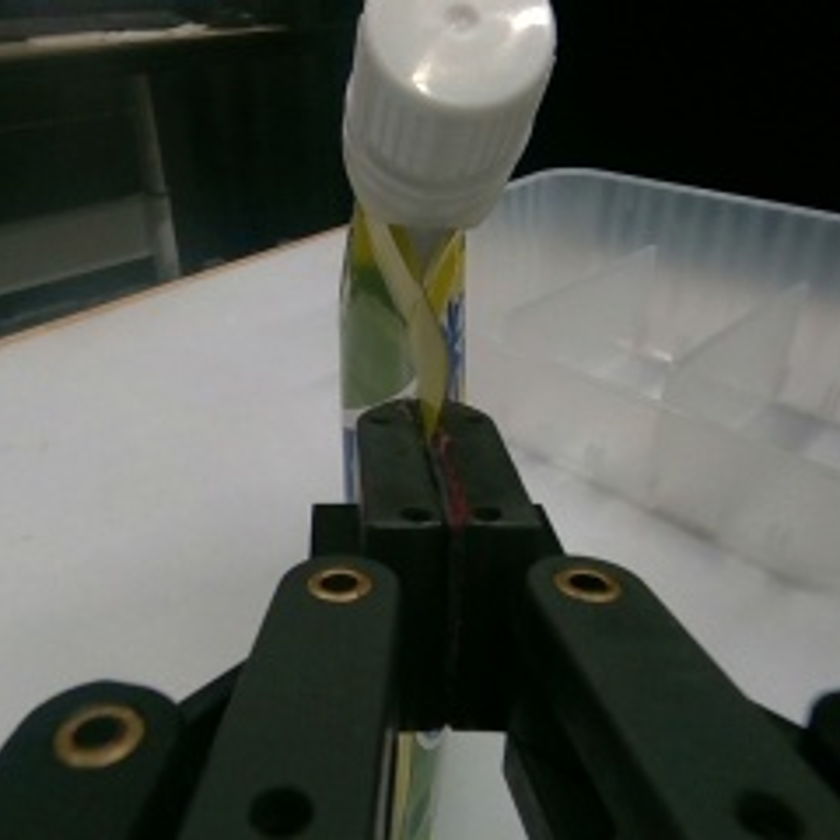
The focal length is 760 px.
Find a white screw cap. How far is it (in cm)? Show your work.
Position in the image: (453, 57)
Edge pixels: (348, 113), (533, 113)
Size in pixels = 533 − 348 = 185 px
True size ≈ 2.1 cm
Depth = focal length × true size ÷ size in pixels = 760 × 2.1 ÷ 185 = 8.6 cm
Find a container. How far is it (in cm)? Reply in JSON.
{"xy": [754, 358], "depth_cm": 34.9}
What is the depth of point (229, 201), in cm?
200.0
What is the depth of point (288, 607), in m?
0.068
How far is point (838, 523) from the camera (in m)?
0.253
